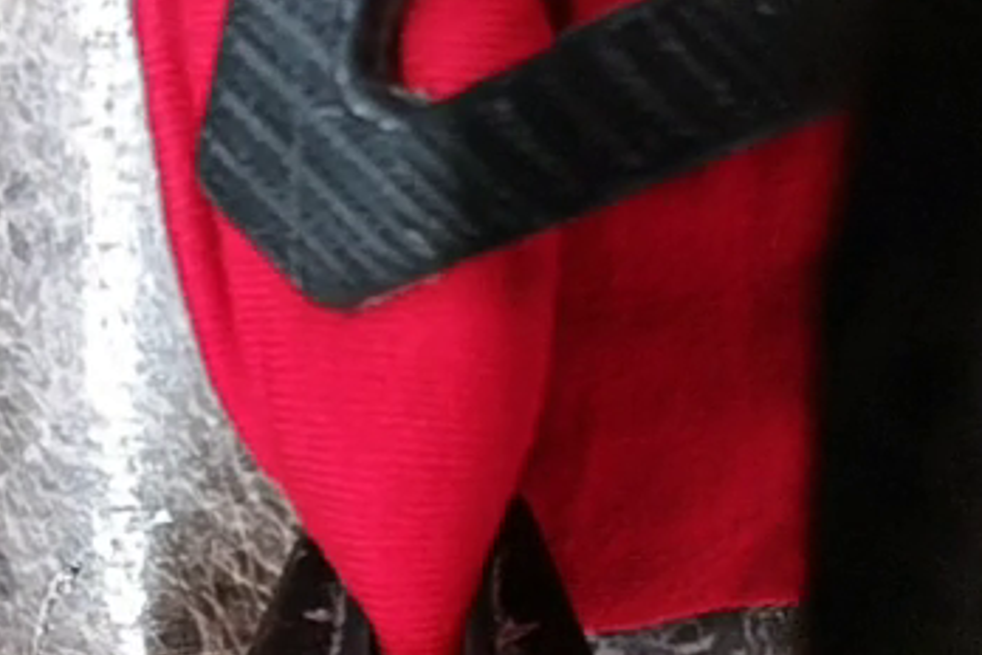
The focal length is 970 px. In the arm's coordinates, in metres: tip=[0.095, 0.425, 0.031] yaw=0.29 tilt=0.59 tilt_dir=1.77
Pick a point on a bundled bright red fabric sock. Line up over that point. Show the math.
Bundled bright red fabric sock: at (610, 368)
Spot straight below the gripper: (422, 553)
Error right in the picture ≈ 0.020 m
Error up in the picture ≈ 0.014 m
Picture right, in the arm's axes = (cos(yaw), sin(yaw)) = (cos(0.29), sin(0.29)) = (0.958, 0.286)
Picture up, in the arm's axes = (-sin(yaw), cos(yaw)) = (-0.286, 0.958)
Move = error right × picture right + error up × picture up = 0.020 × (0.958, 0.286) + 0.014 × (-0.286, 0.958) = (0.015, 0.019) m
New position = tip + move = (0.095, 0.425) + (0.015, 0.019) = (0.110, 0.444) m
Distance to move = √(0.015² + 0.019²) = 0.024 m
Lined up already (within 0.02 m)? 0.024 ≥ 0.02, so no
